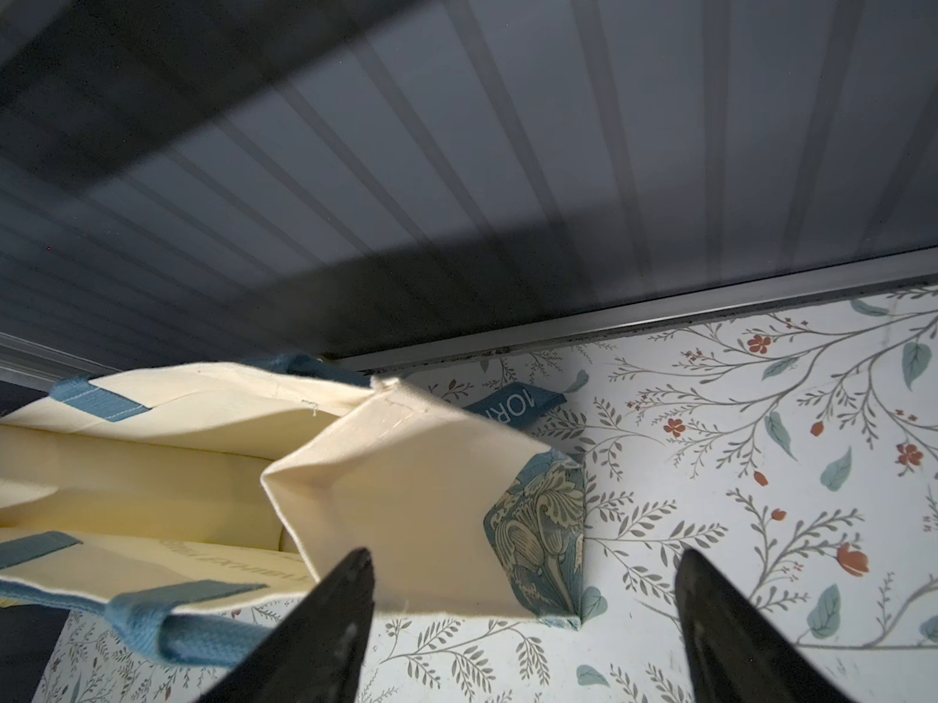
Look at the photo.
the bag at x=171, y=474 offset from gripper (L/R) = left: 28.4 cm
the bag at x=171, y=474 offset from the jaw tips along pointing direction = 17.2 cm
